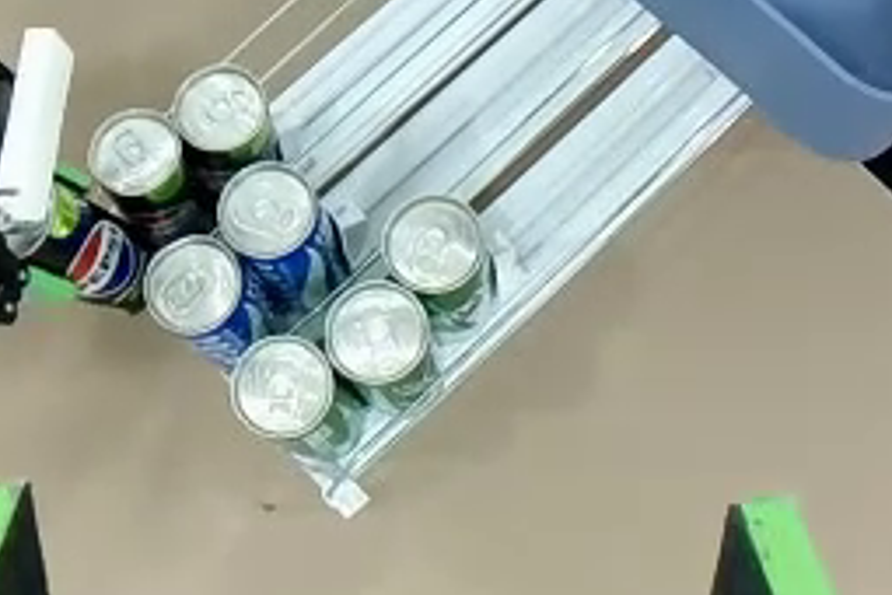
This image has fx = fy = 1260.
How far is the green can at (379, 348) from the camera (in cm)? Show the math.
True size ~ 5.1 cm
Endpoints: (348, 380), (423, 306)
Size in the image = sqrt((423 - 348)**2 + (380 - 306)**2) = 105 px
Depth = focal length * true size / size in the image = 1260 * 5.1 / 105 = 61.2 cm
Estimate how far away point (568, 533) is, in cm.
70.7
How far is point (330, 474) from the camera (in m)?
0.726
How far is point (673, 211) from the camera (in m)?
0.756
